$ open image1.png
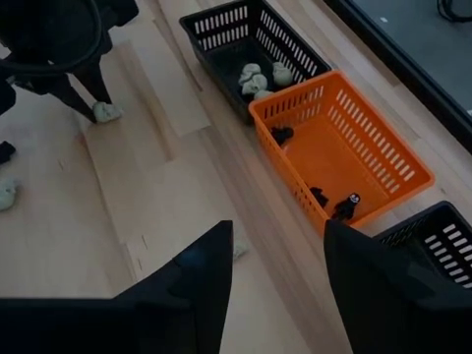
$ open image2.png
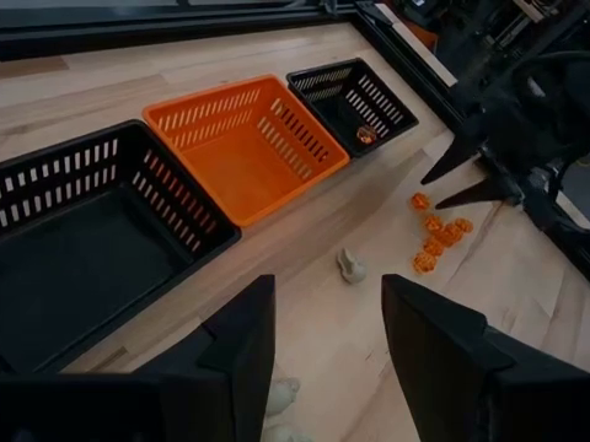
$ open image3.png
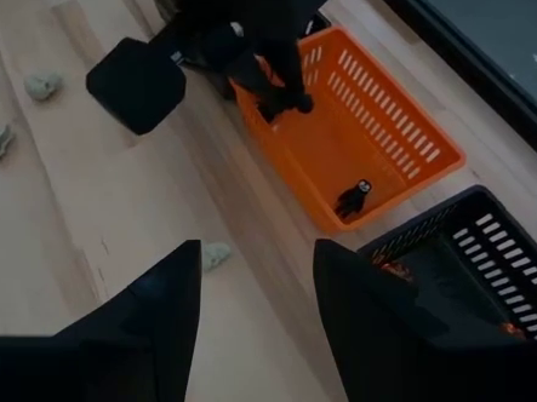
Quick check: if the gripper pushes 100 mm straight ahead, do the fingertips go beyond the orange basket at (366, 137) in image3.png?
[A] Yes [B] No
B

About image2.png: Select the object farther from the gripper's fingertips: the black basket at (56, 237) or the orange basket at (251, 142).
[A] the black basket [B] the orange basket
B

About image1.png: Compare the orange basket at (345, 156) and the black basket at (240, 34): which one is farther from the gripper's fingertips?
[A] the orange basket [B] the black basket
B

